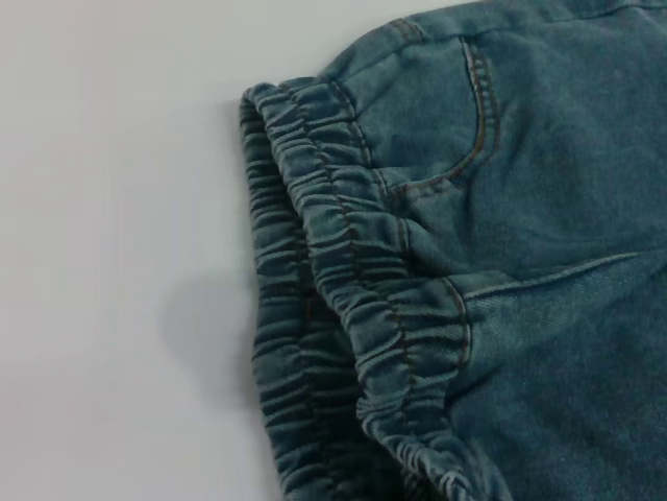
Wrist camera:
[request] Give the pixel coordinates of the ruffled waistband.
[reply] <344, 314>
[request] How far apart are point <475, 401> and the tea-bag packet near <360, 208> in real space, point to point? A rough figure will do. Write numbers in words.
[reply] not in this picture
